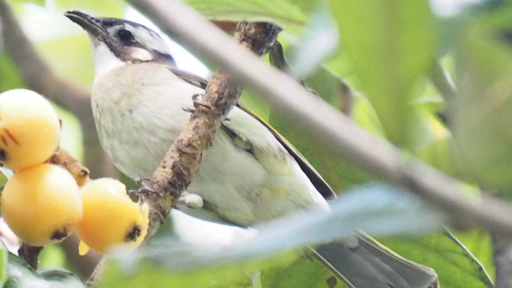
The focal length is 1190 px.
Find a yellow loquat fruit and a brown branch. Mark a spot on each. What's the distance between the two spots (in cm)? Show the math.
Yellow loquat fruit: at (18, 129), depth ≈ 46.8 cm
Brown branch: at (202, 129), depth ≈ 53.3 cm
Gap across the image ≈ 7.1 cm
Depth gap = 53.3 - 46.8 = 6.5 cm
Straight-line distance = √(gap across the image² + depth gap²) = √(7.1² + 6.5²) = 9.6 cm
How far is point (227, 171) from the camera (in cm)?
78.6
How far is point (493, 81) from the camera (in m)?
0.334
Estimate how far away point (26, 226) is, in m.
0.463
